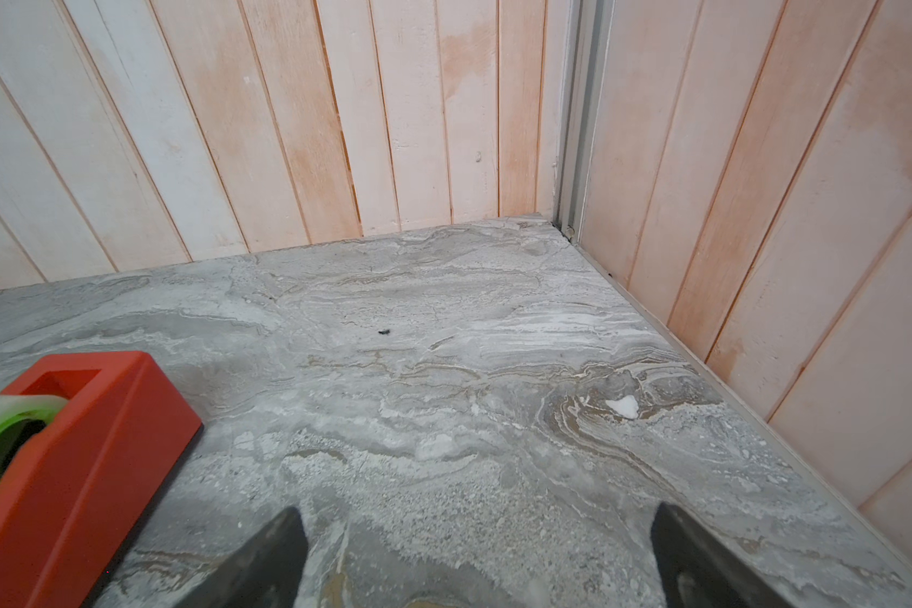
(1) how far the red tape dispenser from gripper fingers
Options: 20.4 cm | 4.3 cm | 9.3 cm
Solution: 20.4 cm
